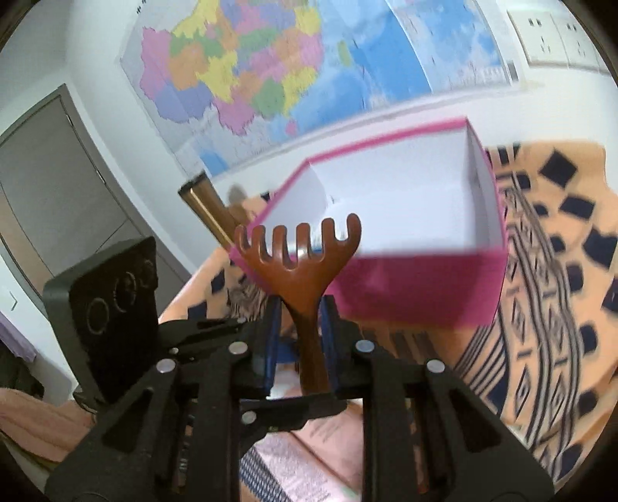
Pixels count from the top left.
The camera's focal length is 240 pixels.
Operator: is pixel (454, 102) closer than 0.4 m to the camera
Robot: Yep.
Operator: Length of the straight line joining pixel (409, 69) and pixel (188, 246), in metres? Number only.
Robot: 1.325
Operator: how far away is pixel (188, 246) from the camera in this shot
[metres] Number only.
Robot: 1.271
Operator: Please tell me the depth of pixel (141, 175) as seen from the camera. [metres] Number only.
Robot: 0.977
